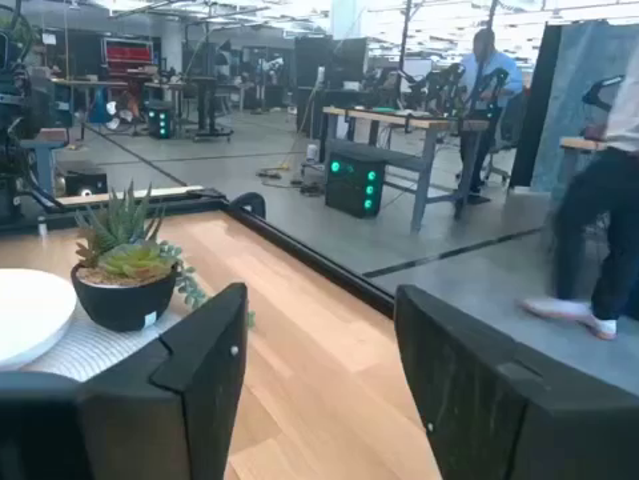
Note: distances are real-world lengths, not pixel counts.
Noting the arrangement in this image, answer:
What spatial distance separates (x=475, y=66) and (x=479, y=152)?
2.930 feet

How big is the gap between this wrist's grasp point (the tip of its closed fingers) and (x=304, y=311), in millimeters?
392

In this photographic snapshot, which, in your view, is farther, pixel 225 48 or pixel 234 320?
pixel 225 48

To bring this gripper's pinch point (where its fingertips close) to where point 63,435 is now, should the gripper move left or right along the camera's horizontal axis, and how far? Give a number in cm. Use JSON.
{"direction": "left", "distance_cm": 2.0}

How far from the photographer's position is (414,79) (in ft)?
13.011

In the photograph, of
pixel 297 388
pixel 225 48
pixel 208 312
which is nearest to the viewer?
pixel 208 312

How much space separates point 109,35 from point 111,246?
5.134 meters

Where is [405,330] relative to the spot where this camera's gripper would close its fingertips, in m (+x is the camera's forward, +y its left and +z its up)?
(-0.009, -0.020, -0.002)

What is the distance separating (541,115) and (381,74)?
194.5cm

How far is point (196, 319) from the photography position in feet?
0.268

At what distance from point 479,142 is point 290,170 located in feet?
6.701

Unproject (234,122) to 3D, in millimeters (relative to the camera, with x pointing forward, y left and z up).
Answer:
(5282, 1060, 1464)

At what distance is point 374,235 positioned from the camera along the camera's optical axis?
368.7 centimetres

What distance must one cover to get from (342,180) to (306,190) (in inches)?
22.18

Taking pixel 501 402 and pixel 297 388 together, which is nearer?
pixel 501 402

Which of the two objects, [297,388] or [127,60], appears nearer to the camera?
[297,388]

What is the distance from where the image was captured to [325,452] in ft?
1.023

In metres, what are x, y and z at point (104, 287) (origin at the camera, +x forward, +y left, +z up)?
(0.372, 0.195, -0.043)

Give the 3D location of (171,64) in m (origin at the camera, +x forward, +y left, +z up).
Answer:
(4.875, 1.740, 2.049)

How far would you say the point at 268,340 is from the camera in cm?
42.9

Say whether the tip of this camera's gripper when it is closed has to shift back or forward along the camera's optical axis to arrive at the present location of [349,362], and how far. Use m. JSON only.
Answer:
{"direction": "forward", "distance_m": 0.306}

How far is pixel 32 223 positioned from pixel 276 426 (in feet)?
1.783

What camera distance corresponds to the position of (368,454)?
12.53 inches

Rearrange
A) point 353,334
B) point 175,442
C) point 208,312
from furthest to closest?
point 353,334, point 208,312, point 175,442

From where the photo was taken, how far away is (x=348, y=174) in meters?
4.268

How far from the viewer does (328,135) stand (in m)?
4.678

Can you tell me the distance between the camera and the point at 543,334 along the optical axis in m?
2.461
